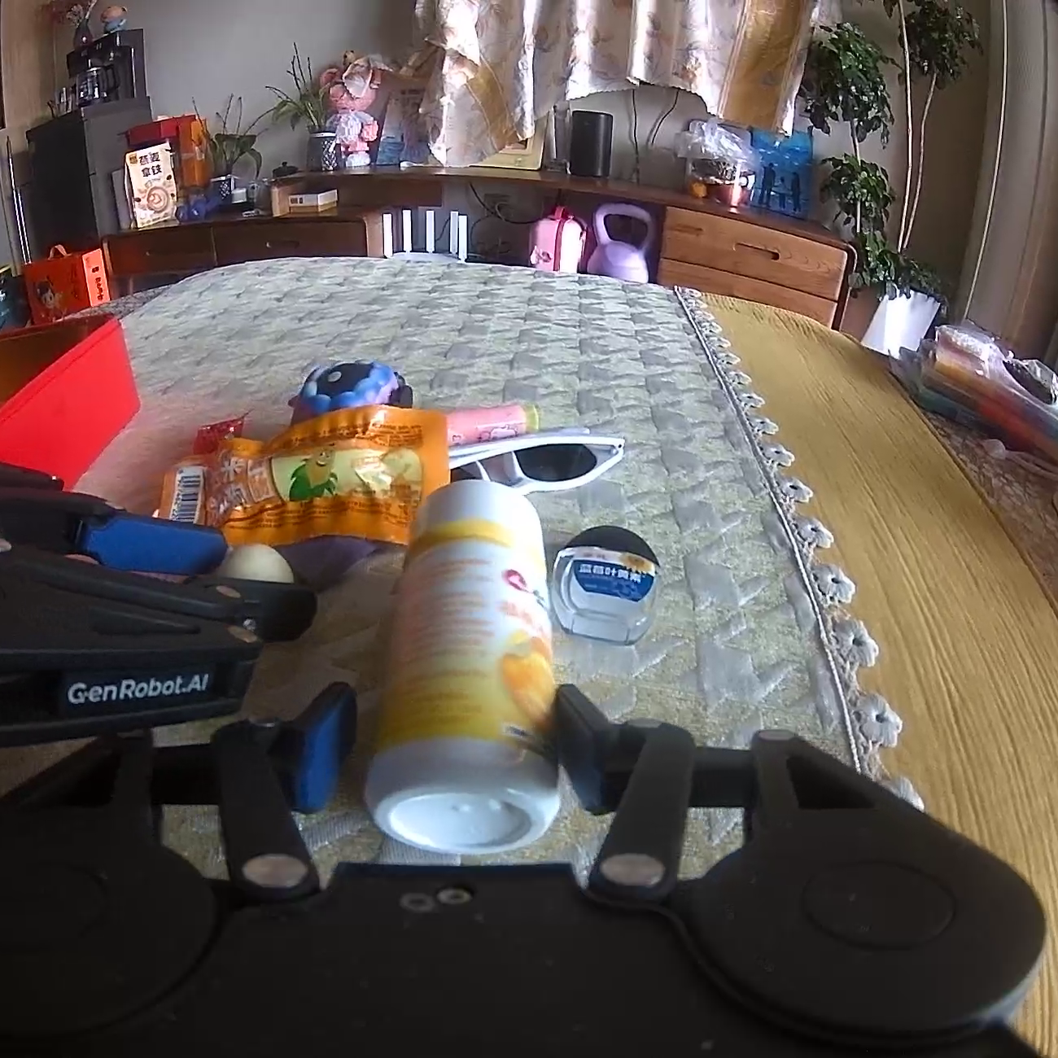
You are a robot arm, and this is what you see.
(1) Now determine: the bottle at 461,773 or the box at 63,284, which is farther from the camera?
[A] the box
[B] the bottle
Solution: [A]
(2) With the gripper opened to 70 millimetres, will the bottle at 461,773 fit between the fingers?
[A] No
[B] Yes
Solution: [B]
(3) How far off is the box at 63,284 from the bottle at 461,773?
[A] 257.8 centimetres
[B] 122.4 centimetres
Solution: [A]
